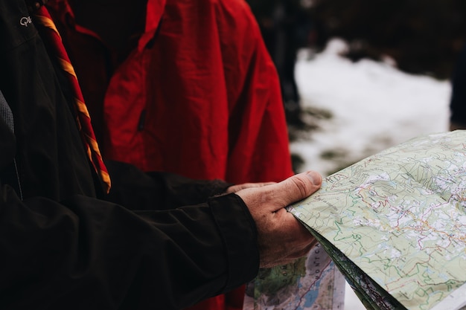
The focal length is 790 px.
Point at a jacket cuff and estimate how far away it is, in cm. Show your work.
Position in the image: (237, 239)
Edges: (228, 194), (246, 282)
Apparent span = √((246 − 228)² + (282 − 194)²) = 90 px
True span ≈ 11.0 cm
Distance from the camera = focal length × true span / apparent span = 790 × 11.0 / 90 = 96.6 cm
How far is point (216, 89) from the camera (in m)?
1.28
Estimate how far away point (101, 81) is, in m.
1.21
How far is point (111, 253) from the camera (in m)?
0.89
